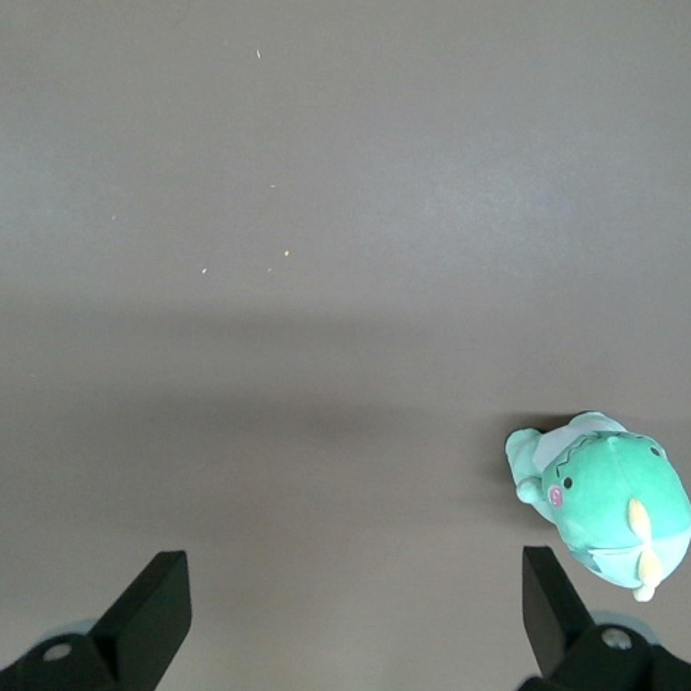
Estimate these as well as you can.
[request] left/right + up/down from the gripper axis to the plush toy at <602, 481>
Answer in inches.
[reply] The gripper should go 6.3 inches right and 2.2 inches down.
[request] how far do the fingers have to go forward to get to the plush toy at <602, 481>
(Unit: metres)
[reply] 0.225 metres.
